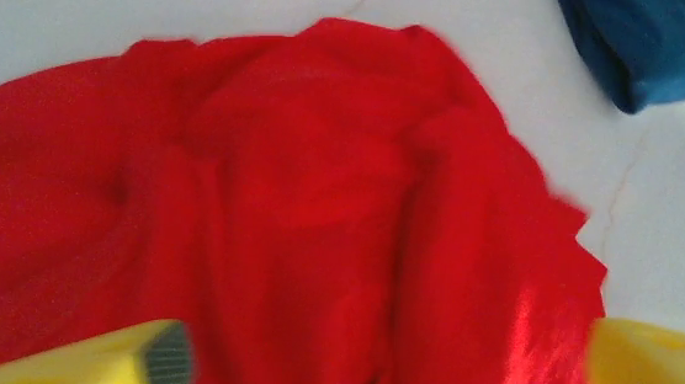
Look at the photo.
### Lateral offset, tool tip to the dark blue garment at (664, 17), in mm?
My estimate is 220 millimeters right.

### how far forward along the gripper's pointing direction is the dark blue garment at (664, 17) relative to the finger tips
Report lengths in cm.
About 32.4 centimeters along the axis.

